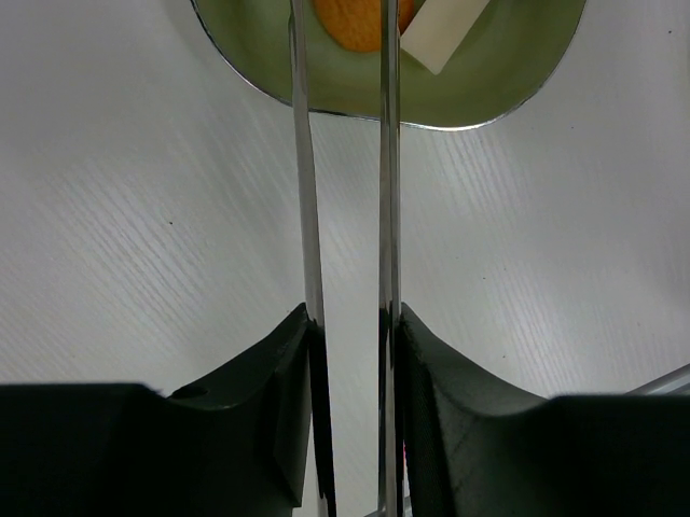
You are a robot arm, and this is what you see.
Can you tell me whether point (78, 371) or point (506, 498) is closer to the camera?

point (506, 498)

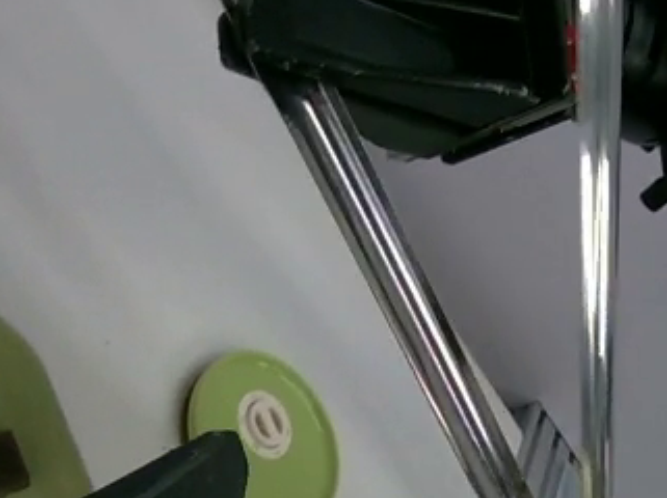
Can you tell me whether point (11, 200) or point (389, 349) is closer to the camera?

point (11, 200)

